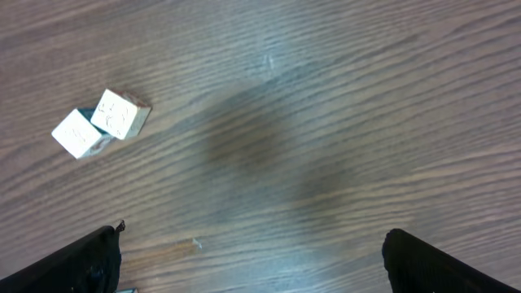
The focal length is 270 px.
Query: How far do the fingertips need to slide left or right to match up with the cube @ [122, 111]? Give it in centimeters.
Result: 10.8 to the left
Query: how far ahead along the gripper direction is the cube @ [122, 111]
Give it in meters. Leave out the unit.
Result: 0.128
